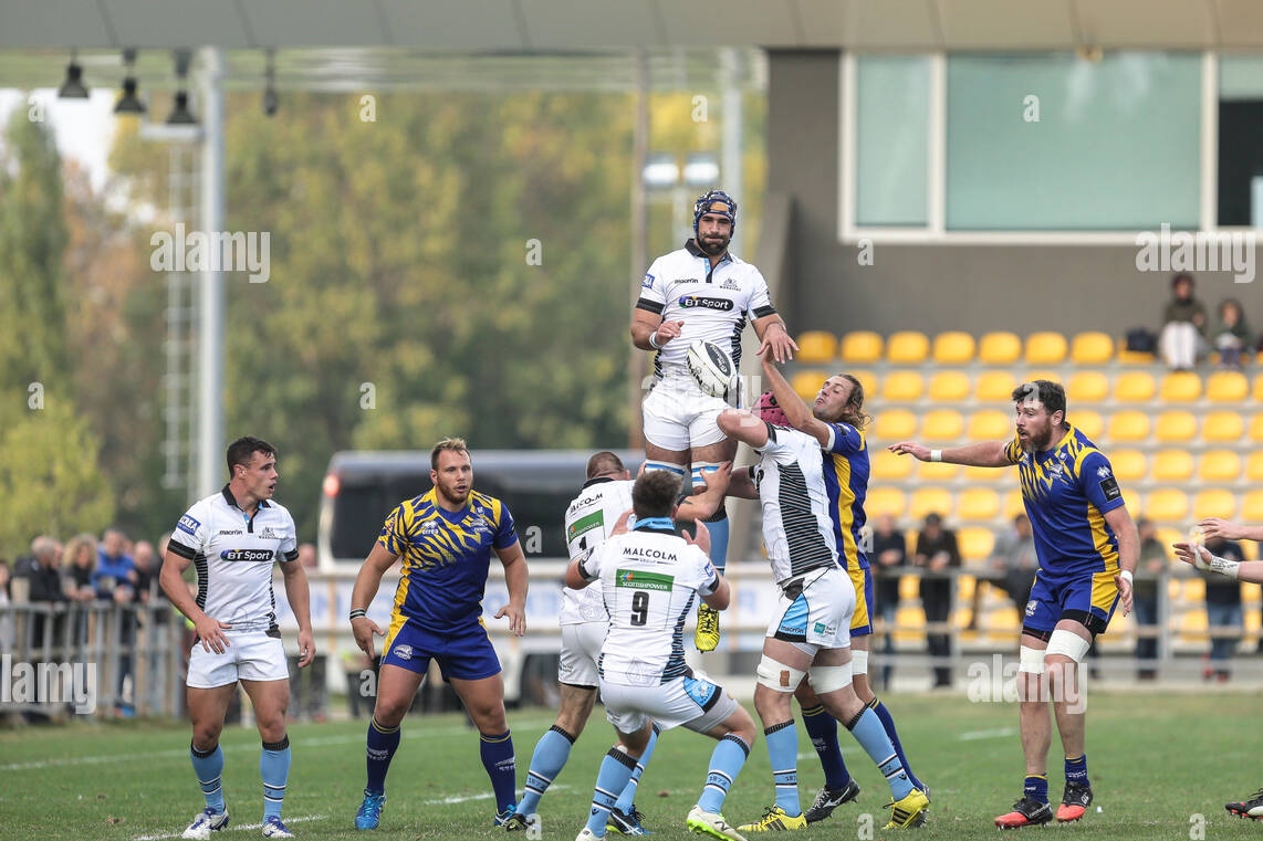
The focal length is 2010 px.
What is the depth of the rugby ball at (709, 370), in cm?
1152.3
